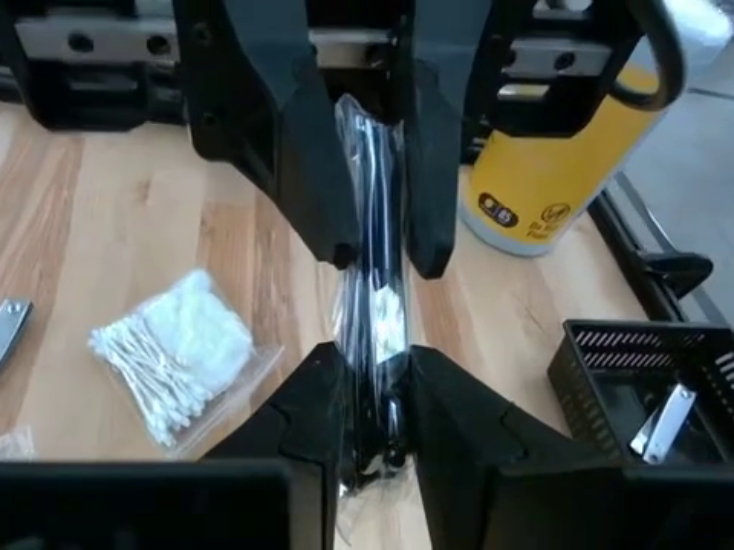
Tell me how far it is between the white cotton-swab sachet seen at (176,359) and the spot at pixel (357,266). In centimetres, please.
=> Approx. 22.9 cm.
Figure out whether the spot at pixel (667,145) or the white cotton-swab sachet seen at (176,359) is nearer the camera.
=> The white cotton-swab sachet seen at (176,359).
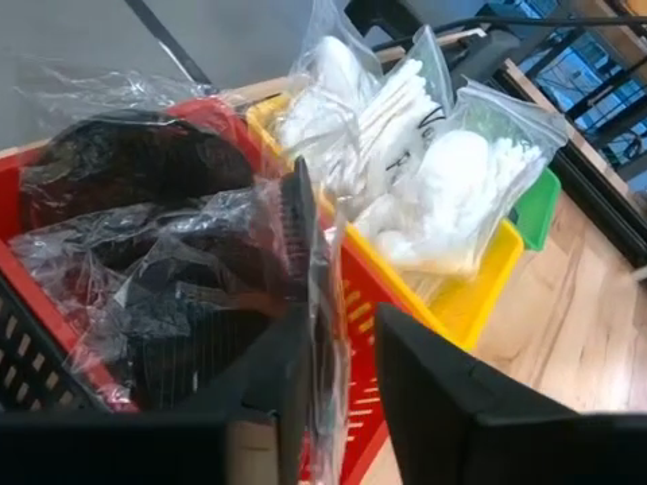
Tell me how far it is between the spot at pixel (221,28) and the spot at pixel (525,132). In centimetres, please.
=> Approx. 178.3 cm.
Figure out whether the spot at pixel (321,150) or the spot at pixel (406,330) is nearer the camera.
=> The spot at pixel (406,330).
